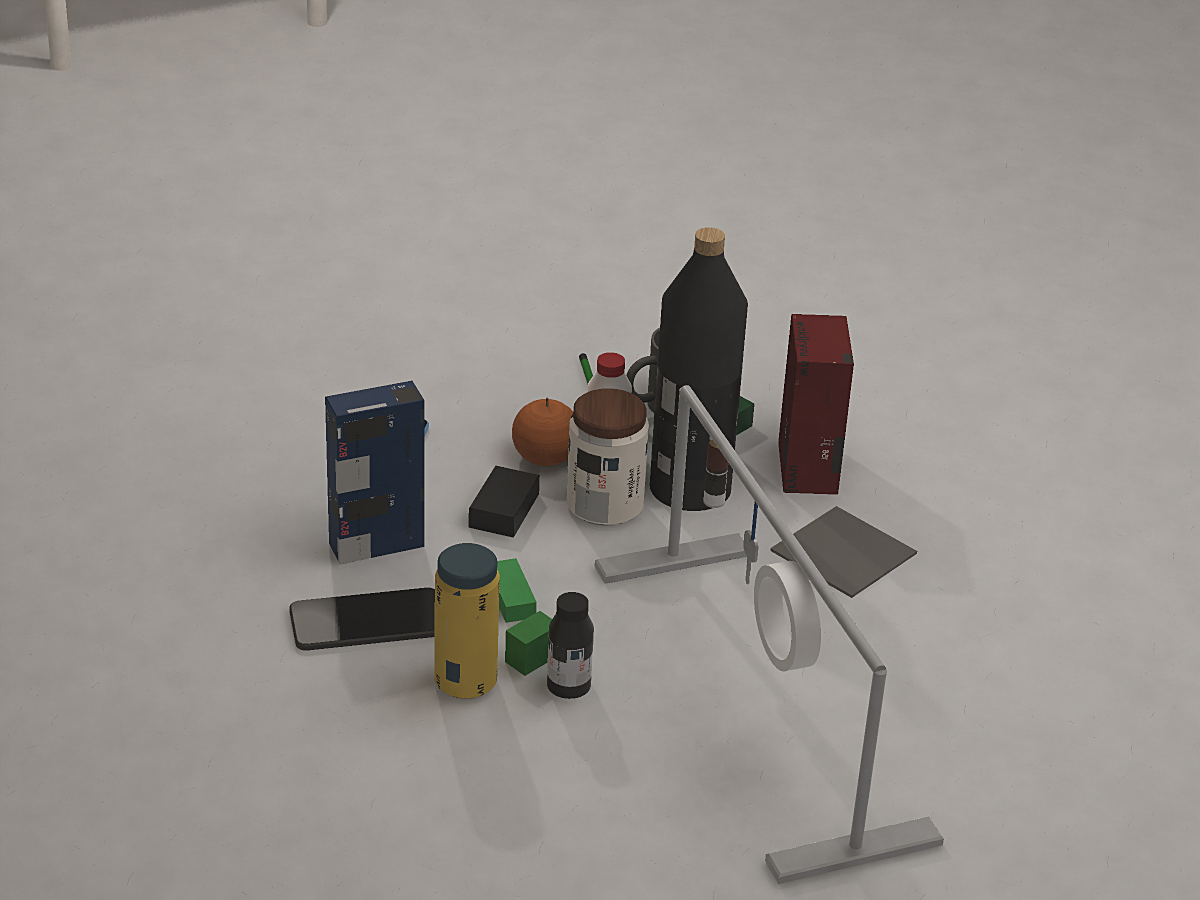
- the key at (750,552) z-depth: 2.27 meters
- true distance the battery at (715,477) to the key at (750,552): 0.09 meters
- the bottle at (698,364) camera distance: 2.45 meters
- the battery at (715,477) range from camera: 2.32 meters
- the tile at (848,551) z distance from camera: 2.51 meters
- the tile at (848,551)–the bottle at (698,364) distance: 0.25 meters
